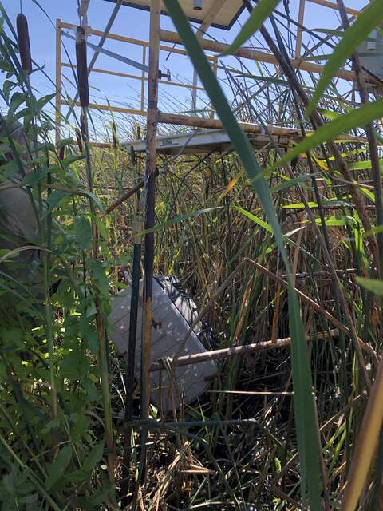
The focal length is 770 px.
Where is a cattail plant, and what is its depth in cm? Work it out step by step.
Pixel: (95, 237)
Endpoints: (79, 26), (111, 480)
Size in the image = √((111 - 79)² + (480 - 26)²) = 455 px
Actual size ≈ 163.7 cm
Distance = focal length × actual size / size in the image = 770 × 163.7 / 455 = 277.0 cm
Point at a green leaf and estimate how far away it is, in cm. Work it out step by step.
Pixel: (178, 219)
Endpoints: (134, 235), (221, 206)
Size in the image = √((221 - 134)² + (235 - 206)²) = 92 px
Actual size ≈ 26.9 cm
Distance = focal length × actual size / size in the image = 770 × 26.9 / 92 = 225.1 cm
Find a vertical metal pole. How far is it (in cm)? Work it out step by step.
Pixel: (131, 330)
Endpoints: (124, 497), (140, 132)
Size in the image = √((140 - 124)² + (497 - 132)²) = 365 px
Actual size ≈ 148.7 cm
Distance = focal length × actual size / size in the image = 770 × 148.7 / 365 = 313.7 cm
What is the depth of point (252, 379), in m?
4.21
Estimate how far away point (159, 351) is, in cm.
405.7
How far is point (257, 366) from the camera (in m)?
4.43
